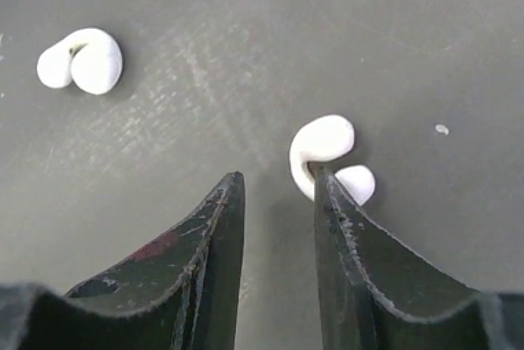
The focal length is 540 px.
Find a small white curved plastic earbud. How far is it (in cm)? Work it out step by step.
Position in the image: (88, 58)
Edge pixels: (43, 53), (121, 65)
Size in pixels = sqrt((121 - 43)^2 + (65 - 53)^2) = 79 px
Real size: about 2.7 cm
Distance from the camera = focal length * real size / size in pixels = 540 * 2.7 / 79 = 18.5 cm
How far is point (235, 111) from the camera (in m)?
0.173
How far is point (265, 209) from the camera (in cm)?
16.6
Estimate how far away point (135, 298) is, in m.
0.069
